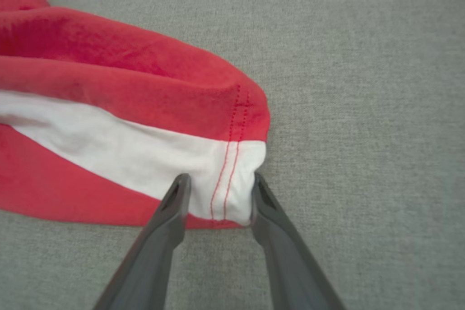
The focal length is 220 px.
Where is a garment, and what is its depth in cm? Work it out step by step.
Location: (78, 108)
Endpoints: (85, 221), (98, 16)
Apparent size = sqrt((98 - 85)^2 + (221 - 16)^2) = 205 px
Physical size ≈ 11.1 cm
Depth = focal length * physical size / apparent size = 220 * 11.1 / 205 = 11.9 cm
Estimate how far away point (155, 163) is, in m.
0.108
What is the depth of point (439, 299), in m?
0.081
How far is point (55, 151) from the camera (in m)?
0.126
